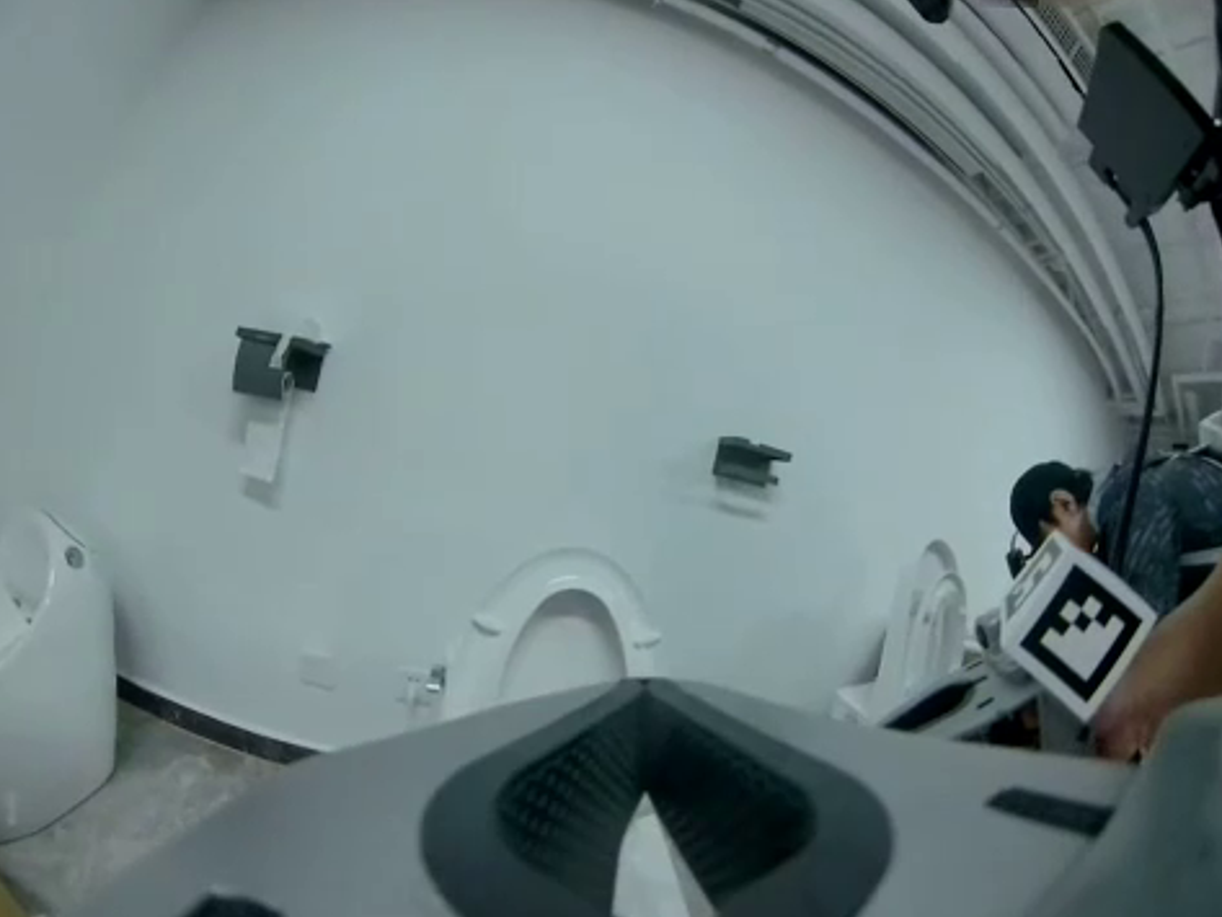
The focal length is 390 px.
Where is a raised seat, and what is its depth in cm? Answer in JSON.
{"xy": [559, 621], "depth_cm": 62.2}
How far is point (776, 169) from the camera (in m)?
0.990
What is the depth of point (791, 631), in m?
1.139
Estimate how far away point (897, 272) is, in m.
1.184
